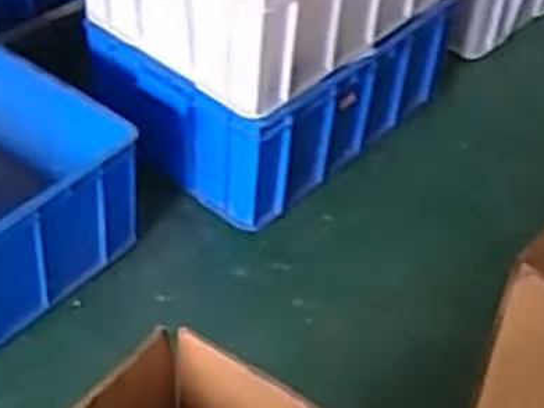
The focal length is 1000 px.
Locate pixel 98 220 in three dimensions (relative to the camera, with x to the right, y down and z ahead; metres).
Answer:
(-0.254, 0.024, 1.486)

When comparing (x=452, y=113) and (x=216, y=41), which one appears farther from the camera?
(x=452, y=113)

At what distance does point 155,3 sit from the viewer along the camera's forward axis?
1.531m

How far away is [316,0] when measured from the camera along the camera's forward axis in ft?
4.831

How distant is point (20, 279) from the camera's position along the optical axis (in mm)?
1472

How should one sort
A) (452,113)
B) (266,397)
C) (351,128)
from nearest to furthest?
1. (266,397)
2. (351,128)
3. (452,113)

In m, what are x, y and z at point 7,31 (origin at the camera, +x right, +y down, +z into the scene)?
(-0.484, -0.317, 1.845)

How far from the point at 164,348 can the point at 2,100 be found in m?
0.755

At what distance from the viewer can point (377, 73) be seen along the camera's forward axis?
1.740 meters

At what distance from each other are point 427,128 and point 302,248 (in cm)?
46.2

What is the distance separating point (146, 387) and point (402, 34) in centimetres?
90.3

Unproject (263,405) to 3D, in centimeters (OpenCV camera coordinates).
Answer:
(-0.7, 18.8, 94.9)

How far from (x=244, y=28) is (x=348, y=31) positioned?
0.784 ft

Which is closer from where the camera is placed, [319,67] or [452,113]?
[319,67]

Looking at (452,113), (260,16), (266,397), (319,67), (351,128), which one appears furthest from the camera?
(452,113)

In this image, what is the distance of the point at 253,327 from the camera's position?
1589 millimetres

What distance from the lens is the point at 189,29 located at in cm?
150.5

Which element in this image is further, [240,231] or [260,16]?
[240,231]

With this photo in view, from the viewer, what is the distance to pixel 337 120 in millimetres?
1738

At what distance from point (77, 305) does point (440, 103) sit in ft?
2.836

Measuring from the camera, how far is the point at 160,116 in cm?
164.8

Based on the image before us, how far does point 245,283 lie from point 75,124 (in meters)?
0.364

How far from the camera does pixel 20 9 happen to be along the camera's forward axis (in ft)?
6.022
